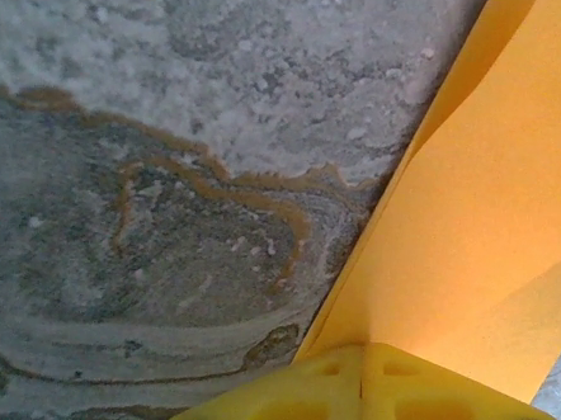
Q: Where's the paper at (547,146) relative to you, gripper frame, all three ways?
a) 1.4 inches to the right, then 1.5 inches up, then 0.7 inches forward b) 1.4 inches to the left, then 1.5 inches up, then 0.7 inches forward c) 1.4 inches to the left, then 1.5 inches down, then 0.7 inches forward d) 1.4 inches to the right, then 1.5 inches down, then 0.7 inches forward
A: a
